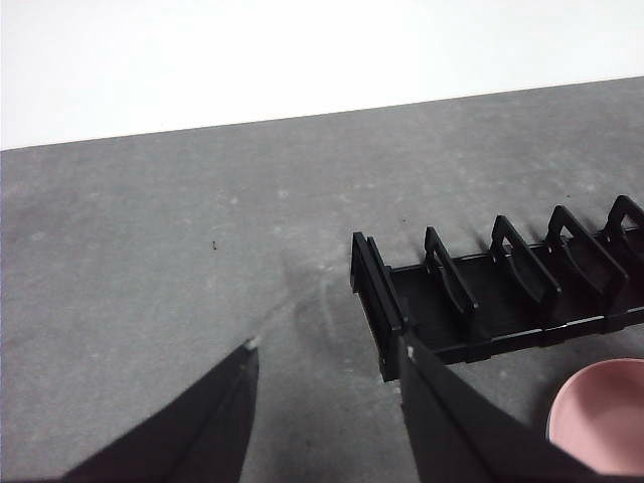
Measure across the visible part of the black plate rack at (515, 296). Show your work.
Physical size ≈ 12.8 cm
Edges: (494, 223), (512, 350)
Apparent size = √((512 − 494)² + (350 − 223)²) = 128 px
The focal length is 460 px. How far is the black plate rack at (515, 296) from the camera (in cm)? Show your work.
Distance = focal length × physical size ÷ apparent size = 460 × 12.8 ÷ 128 = 46.0 cm
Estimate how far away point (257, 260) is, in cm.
53.0
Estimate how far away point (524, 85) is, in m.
0.827
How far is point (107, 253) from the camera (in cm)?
54.1
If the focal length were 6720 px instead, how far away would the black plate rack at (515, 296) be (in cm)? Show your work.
Distance = focal length × physical size ÷ apparent size = 6720 × 12.8 ÷ 128 = 672.0 cm
